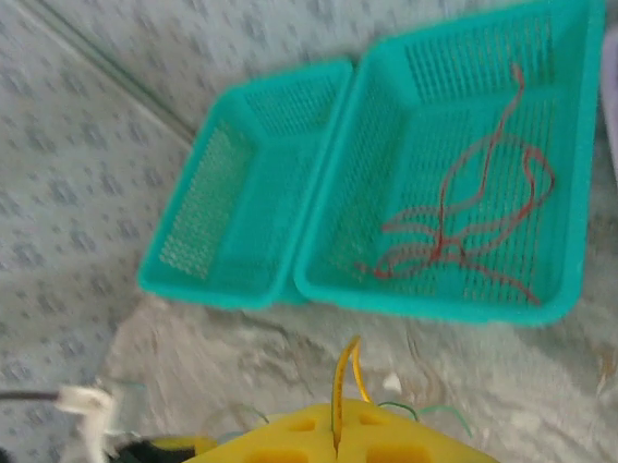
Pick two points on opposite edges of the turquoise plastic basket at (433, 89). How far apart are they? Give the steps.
Actual size ≈ 26.2 cm
Opposite edges: (333, 144), (590, 165)
Apparent size = √((590 - 333)² + (165 - 144)²) = 258 px
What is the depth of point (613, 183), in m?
0.424
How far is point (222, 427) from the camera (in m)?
0.541
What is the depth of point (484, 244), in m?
0.460
